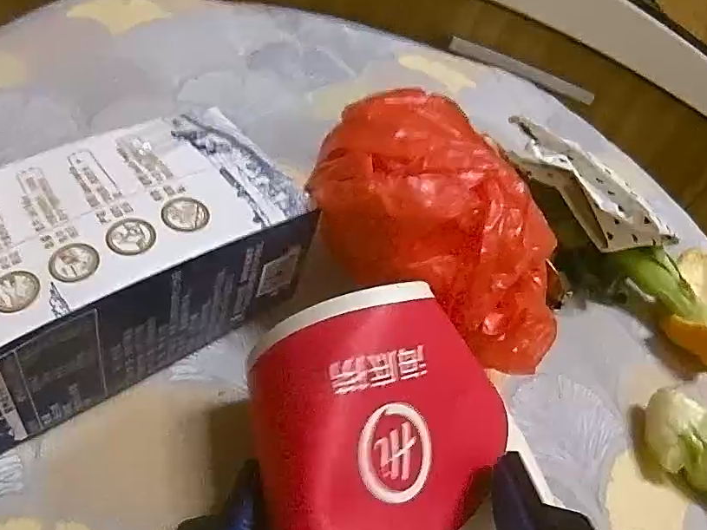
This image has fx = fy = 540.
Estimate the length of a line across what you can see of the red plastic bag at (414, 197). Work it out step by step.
True size ≈ 7.4 cm
Endpoints: (326, 139), (545, 284)
Size in pixels = √((545 - 326)² + (284 - 139)²) = 263 px
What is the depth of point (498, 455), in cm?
11.7
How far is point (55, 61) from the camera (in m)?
0.182
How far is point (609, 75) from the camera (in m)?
0.397
